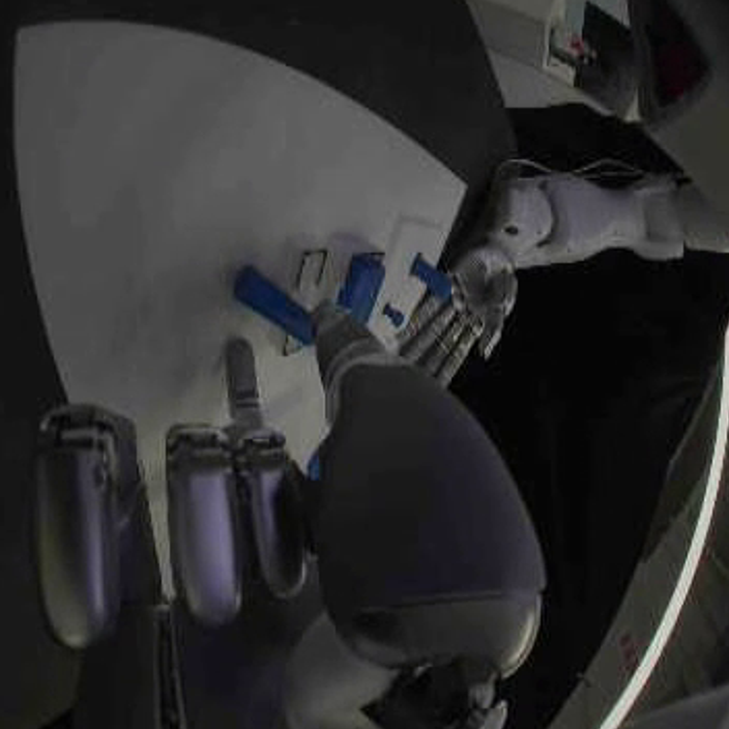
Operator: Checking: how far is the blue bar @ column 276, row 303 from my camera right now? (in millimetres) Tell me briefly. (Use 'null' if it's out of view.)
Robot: In camera coordinates, the blue bar @ column 276, row 303 has a depth of 147mm.
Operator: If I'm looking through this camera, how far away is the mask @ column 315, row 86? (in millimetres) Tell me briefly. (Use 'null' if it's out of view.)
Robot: null
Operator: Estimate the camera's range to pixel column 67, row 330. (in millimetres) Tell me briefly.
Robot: The estimated depth of pixel column 67, row 330 from the camera is 71mm.
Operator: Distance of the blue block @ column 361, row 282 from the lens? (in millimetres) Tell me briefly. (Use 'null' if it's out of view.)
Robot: Seen from the camera, the blue block @ column 361, row 282 lies at a depth of 185mm.
